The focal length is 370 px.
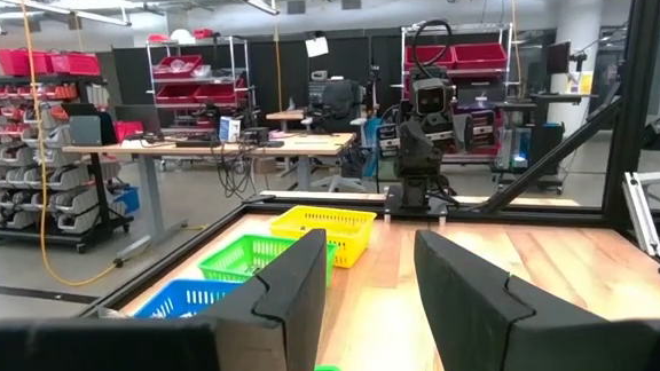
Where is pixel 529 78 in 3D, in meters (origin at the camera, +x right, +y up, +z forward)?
(2.296, 1.230, 4.172)

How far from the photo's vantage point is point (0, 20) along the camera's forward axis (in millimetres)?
4221

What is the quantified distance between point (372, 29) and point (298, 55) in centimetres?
99.9

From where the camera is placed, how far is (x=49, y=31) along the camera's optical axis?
4600 mm

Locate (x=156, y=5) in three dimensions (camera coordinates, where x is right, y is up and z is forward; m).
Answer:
(-2.243, 2.336, 4.808)

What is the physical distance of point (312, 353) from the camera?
0.279 feet

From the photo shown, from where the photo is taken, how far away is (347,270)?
551 mm

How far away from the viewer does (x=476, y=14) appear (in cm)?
451.0

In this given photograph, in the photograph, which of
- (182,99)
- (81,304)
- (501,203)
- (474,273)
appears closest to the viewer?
(474,273)

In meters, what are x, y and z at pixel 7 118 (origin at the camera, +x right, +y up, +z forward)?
(-2.290, 0.477, 2.665)

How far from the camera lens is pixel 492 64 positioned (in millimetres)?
3865

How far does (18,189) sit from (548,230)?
3.344m

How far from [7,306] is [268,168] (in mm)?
2211

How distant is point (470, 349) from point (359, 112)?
3.366 m

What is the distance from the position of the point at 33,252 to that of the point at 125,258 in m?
0.777

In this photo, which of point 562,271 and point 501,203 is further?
point 501,203

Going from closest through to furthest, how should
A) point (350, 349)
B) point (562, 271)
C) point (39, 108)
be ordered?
point (350, 349), point (562, 271), point (39, 108)

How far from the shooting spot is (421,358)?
367 millimetres

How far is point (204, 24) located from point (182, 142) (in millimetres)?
3262

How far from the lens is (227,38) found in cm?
466.4

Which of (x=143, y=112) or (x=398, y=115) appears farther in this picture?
(x=143, y=112)

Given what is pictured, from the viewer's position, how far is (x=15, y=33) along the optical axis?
14.092 feet

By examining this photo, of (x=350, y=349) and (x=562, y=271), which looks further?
(x=562, y=271)
